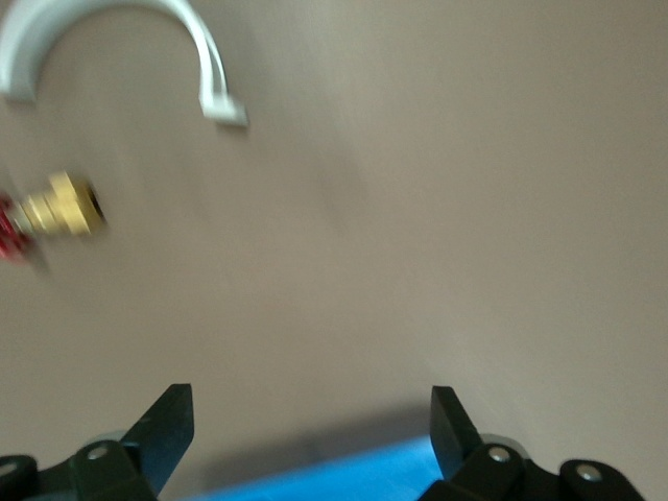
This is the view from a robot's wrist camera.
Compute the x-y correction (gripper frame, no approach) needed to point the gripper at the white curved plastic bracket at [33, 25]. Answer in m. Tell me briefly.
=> Go 0.213 m left and 0.219 m up.
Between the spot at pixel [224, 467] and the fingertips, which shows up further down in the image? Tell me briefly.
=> The spot at pixel [224, 467] is further down in the image.
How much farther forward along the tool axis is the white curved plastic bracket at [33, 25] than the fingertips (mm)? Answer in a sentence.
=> Counting only the direction the gripper points, the white curved plastic bracket at [33, 25] is ahead of the jaw tips by 151 mm.
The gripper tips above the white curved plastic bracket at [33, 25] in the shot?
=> No.
